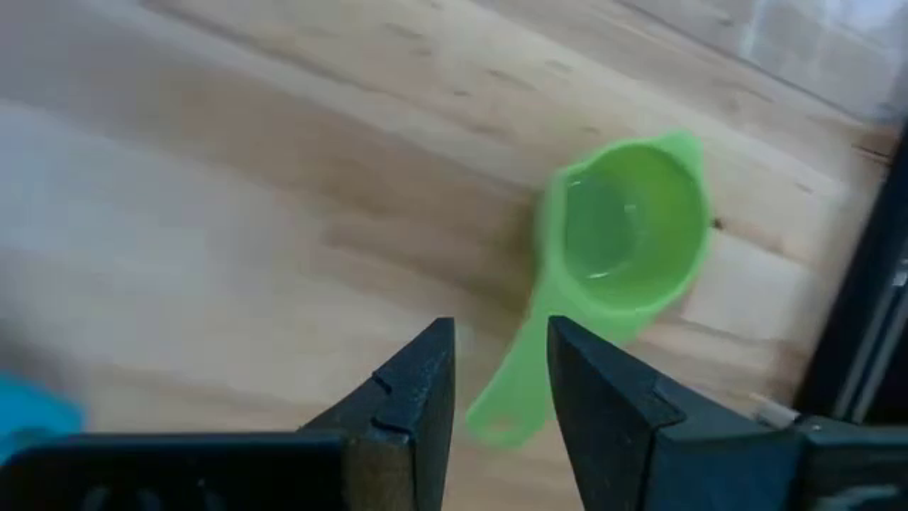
Sideways adjustment for the green cup seen at (632, 234)?
Looks like 62 millimetres to the right.
how far till the fingertips are even with the green cup seen at (632, 234)
94 millimetres more.
